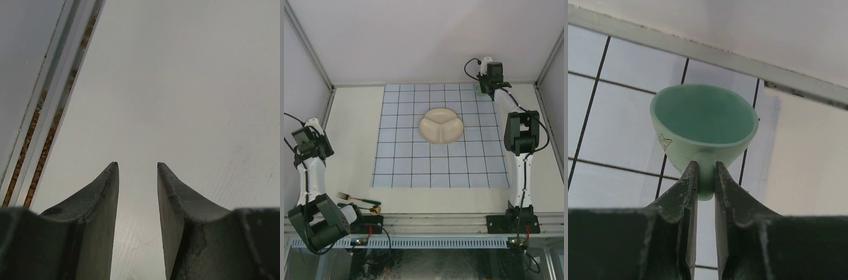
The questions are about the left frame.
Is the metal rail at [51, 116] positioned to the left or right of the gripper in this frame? Left.
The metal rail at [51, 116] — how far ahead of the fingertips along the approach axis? 12.4 cm.
